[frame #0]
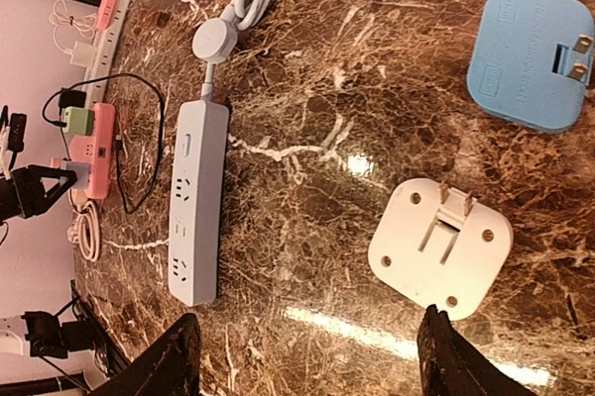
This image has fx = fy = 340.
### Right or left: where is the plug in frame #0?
right

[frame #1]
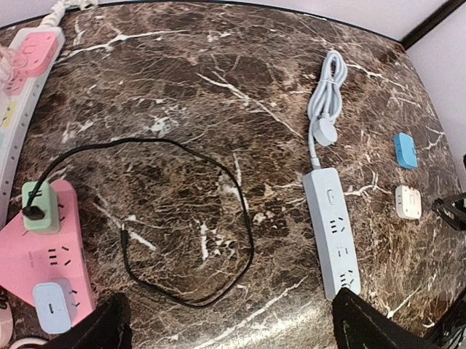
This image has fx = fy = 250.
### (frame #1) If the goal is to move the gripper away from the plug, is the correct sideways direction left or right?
right

